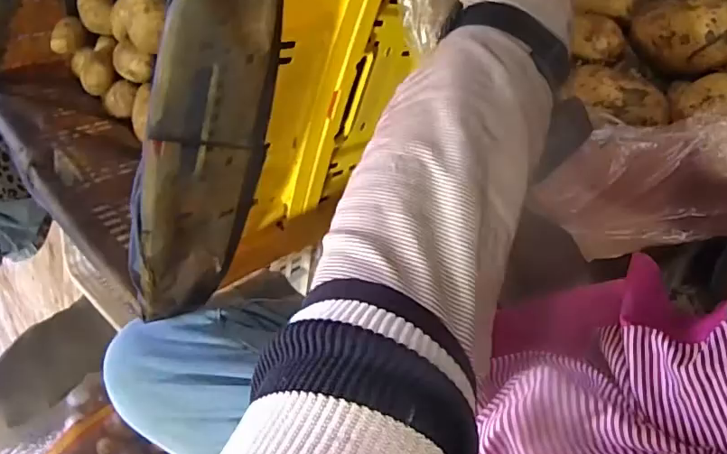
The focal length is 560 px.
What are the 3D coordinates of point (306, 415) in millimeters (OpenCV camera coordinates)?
(-23, 65, 189)

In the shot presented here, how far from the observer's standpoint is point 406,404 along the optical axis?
190 millimetres

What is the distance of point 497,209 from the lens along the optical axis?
0.842ft

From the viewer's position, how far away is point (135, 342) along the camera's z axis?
486mm

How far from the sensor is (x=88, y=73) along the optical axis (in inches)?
28.31

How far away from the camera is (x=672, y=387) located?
319 mm

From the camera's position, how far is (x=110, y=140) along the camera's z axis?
0.716 m

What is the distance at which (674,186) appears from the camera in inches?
14.61

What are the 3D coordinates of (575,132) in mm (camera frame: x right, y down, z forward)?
(139, -63, 345)

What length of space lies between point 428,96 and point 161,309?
0.353 meters

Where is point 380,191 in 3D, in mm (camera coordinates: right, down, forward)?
(8, -16, 244)

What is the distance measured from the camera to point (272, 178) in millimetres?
587

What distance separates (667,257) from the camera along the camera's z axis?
55.4 cm
